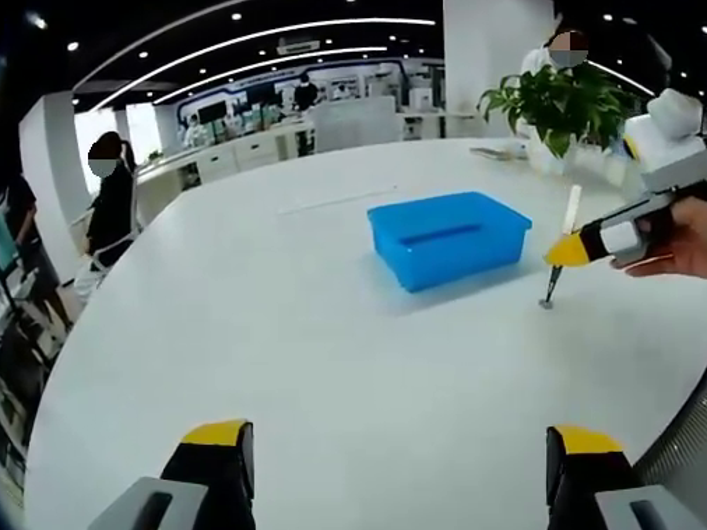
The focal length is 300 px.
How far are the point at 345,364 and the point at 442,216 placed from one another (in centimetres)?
24.9

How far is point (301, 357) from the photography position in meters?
0.250

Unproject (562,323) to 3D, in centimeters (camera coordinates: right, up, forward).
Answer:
(19.7, -5.5, 22.6)

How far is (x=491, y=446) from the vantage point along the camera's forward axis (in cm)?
15.2

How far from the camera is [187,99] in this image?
4419 mm

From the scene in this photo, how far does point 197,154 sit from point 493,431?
284.3 centimetres

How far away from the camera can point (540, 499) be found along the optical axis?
0.109 m

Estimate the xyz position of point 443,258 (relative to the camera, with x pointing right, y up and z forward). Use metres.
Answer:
(0.089, 0.007, 0.282)

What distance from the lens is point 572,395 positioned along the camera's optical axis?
0.164 m

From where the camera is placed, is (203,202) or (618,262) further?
(203,202)

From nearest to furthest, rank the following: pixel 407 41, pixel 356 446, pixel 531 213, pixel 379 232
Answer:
pixel 356 446, pixel 379 232, pixel 531 213, pixel 407 41

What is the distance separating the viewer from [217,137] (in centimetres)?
414.5

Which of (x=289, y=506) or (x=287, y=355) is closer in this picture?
(x=289, y=506)

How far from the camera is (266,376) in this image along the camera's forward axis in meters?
0.236

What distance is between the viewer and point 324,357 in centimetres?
24.7

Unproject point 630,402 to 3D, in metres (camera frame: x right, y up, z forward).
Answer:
(0.216, -0.108, 0.136)

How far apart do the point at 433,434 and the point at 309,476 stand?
0.294 ft

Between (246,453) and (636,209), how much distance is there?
28.6 centimetres

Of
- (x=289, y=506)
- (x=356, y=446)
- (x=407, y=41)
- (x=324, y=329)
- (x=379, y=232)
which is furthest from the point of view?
(x=407, y=41)

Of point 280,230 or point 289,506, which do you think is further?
point 280,230

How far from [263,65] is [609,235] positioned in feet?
18.670

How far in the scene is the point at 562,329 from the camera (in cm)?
22.1

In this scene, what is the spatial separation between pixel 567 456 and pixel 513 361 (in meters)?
0.159
